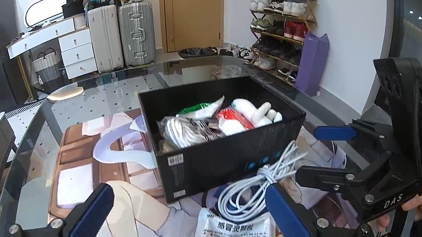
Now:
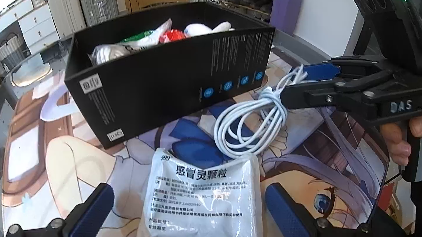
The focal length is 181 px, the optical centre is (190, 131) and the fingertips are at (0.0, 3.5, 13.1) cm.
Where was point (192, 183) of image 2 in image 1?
[228, 234]
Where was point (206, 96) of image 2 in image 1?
[249, 168]
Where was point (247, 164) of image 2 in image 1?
[267, 221]
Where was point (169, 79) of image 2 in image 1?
[228, 158]
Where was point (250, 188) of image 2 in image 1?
out of view
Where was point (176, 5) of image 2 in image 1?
[225, 79]
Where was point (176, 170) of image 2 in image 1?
[218, 225]
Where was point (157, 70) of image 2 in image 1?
[222, 152]
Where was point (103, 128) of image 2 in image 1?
[172, 188]
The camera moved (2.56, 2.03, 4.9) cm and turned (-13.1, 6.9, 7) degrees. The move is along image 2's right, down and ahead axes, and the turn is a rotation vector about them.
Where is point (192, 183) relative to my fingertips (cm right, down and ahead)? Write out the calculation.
In image 1: (228, 234)
Lens distortion: too large to triangulate
Depth ~ 11.7 cm
Right of the camera = (x - centre x) * depth / focal length = (192 - 190) * 11.7 / 181 = 0.1 cm
Down from the camera = (y - centre y) * depth / focal length = (183 - 131) * 11.7 / 181 = 3.4 cm
Offset = (right, down, depth) - fingertips = (0.1, 3.4, 11.7) - (0.0, 3.5, 13.1) = (0.1, -0.1, -1.4) cm
Is that point where the fingertips would close? yes
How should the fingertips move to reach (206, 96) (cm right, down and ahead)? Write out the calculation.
In image 1: (249, 168)
Lens distortion: too large to triangulate
Depth ~ 15.8 cm
Right of the camera = (x - centre x) * depth / focal length = (206 - 190) * 15.8 / 181 = 1.4 cm
Down from the camera = (y - centre y) * depth / focal length = (96 - 131) * 15.8 / 181 = -3.1 cm
Offset = (right, down, depth) - fingertips = (1.4, -3.1, 15.8) - (0.0, 3.5, 13.1) = (1.4, -6.6, 2.7) cm
Is that point where the fingertips would close? no
